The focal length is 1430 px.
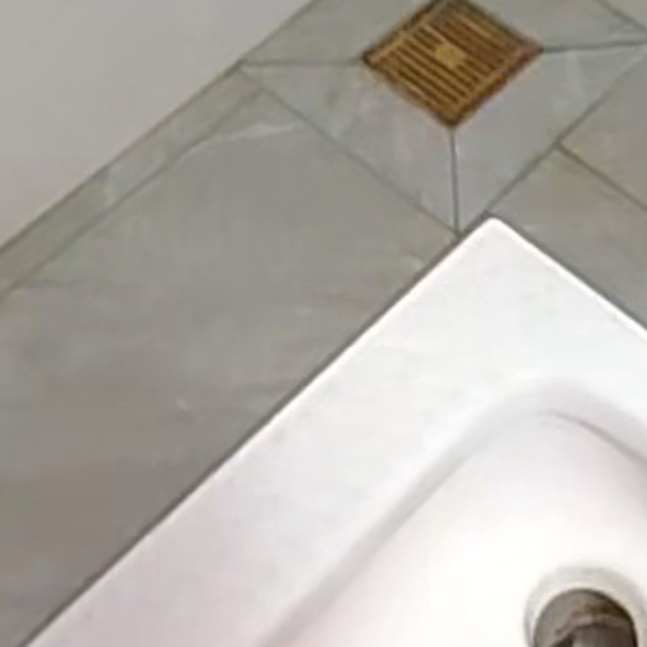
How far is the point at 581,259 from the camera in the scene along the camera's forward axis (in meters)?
0.953

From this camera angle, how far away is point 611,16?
3.527 feet

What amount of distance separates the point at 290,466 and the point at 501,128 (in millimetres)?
295

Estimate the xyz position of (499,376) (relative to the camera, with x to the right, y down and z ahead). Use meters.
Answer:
(0.112, 0.033, 0.906)

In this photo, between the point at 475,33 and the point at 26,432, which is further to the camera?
the point at 475,33

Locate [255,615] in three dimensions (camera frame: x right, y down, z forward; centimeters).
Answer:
(-3.8, 17.0, 86.8)

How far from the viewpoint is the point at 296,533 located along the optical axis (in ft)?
2.902

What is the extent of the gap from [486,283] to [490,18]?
24.7cm

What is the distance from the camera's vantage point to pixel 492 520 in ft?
3.152

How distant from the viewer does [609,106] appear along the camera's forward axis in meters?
1.012

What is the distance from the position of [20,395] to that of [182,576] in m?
0.170

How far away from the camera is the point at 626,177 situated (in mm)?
984

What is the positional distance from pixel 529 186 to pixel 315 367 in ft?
0.656

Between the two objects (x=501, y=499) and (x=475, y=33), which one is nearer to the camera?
(x=501, y=499)

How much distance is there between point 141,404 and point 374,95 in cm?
28.8

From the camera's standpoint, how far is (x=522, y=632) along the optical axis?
0.968 meters

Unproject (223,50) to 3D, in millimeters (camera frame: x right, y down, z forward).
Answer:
(-74, -202, 1053)

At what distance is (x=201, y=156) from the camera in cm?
103.7

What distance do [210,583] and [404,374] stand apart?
17.0 centimetres

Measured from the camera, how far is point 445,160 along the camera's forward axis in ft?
3.305
